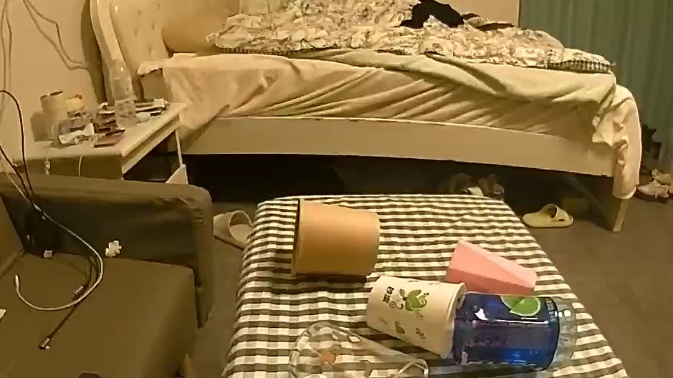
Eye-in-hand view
Question: Between the claim that the blue bottle at pixel <519, 333> is further left than the brown paper cup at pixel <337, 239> and the claim that the brown paper cup is further left than the blue bottle at pixel <519, 333>, which is mistaken, the first claim or the second claim?
A. the second claim
B. the first claim
Answer: B. the first claim

Question: Reading the picture like a line of English text, which of the brown paper cup or the blue bottle at pixel <519, 333> would you reach first?
A. the blue bottle
B. the brown paper cup
Answer: B. the brown paper cup

